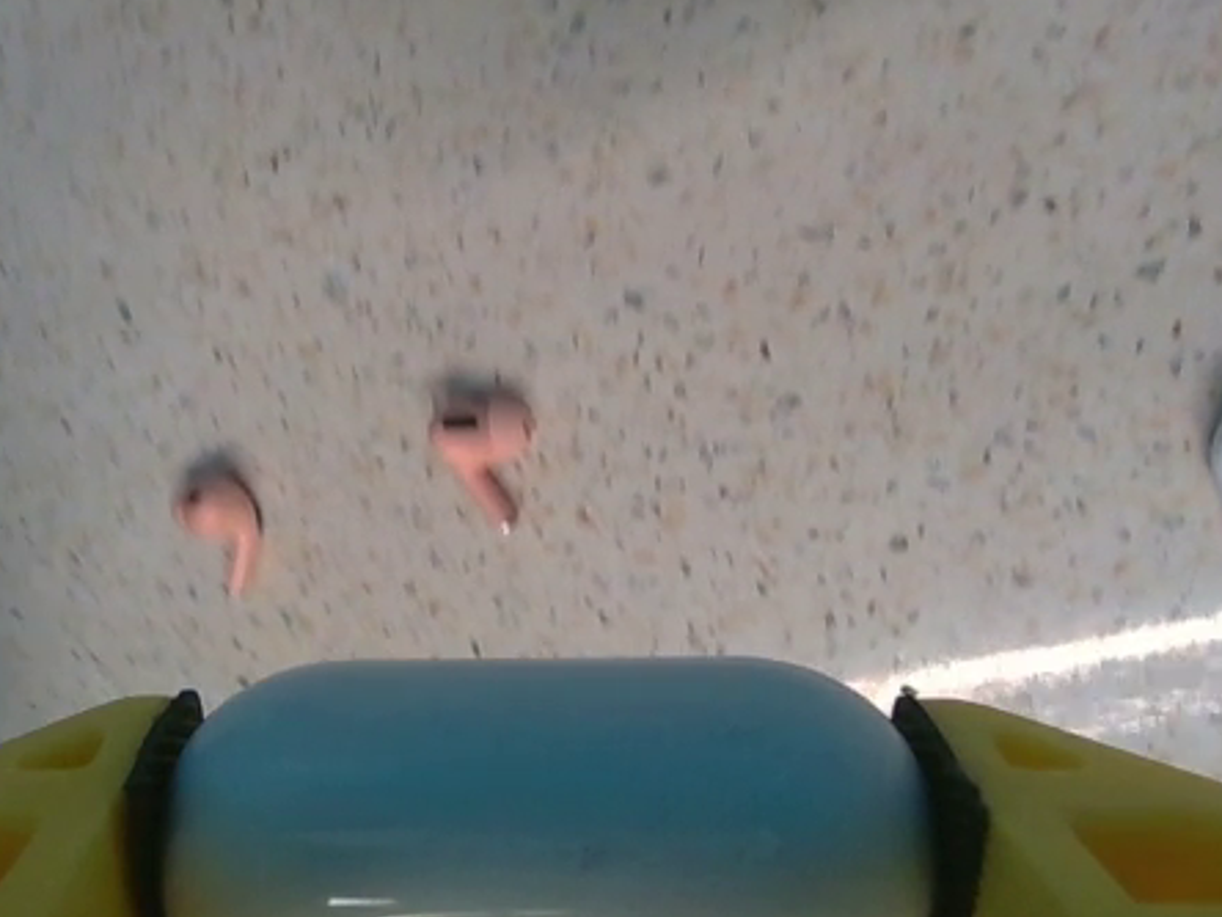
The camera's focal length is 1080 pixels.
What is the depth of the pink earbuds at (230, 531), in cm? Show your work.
Physical size ≈ 2.8 cm
Edge pixels: (192, 477), (254, 564)
Size in pixels = √((254 - 192)² + (564 - 477)²) = 107 px
Distance = focal length × physical size / size in pixels = 1080 × 2.8 / 107 = 28.3 cm
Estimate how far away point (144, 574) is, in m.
0.297
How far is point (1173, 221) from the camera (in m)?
0.191
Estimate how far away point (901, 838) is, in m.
0.073
